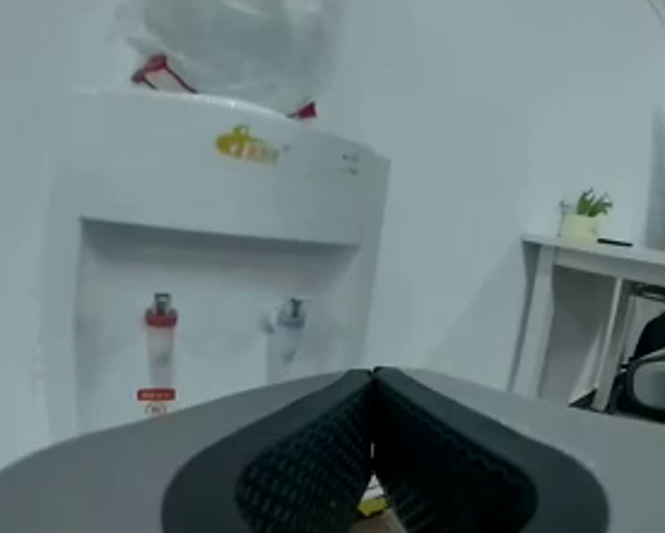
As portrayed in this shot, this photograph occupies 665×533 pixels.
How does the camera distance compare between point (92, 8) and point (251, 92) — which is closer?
point (251, 92)

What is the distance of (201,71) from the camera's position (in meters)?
0.331

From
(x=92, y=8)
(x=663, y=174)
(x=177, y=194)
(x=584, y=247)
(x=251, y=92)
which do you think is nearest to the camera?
(x=177, y=194)

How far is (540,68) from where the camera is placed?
0.865 meters

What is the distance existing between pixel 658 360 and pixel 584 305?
131.7 cm

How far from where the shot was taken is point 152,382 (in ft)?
1.099

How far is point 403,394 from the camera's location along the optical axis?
101mm

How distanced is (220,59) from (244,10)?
0.183ft

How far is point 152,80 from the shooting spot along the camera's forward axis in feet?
1.076

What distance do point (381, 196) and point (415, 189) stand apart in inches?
15.95

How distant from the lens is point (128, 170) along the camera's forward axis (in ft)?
0.838

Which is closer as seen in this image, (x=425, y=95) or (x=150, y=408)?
(x=150, y=408)

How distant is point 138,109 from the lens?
0.248 metres

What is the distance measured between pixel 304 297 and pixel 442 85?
610 mm

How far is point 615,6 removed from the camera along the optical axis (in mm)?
1047

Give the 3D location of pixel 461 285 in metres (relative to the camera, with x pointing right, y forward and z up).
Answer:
(0.314, 0.869, -0.055)

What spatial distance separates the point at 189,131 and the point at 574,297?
136.2 cm

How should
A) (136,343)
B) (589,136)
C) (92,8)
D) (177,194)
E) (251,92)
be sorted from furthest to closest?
(589,136) → (92,8) → (251,92) → (136,343) → (177,194)

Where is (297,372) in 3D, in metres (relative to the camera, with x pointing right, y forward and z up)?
(-0.038, 0.402, -0.115)

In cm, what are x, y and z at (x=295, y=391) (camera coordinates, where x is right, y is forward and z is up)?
(-1.0, 10.1, -3.4)

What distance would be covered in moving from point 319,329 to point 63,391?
0.246 m

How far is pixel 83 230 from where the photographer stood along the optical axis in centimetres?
25.8

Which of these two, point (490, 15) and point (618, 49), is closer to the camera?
point (490, 15)
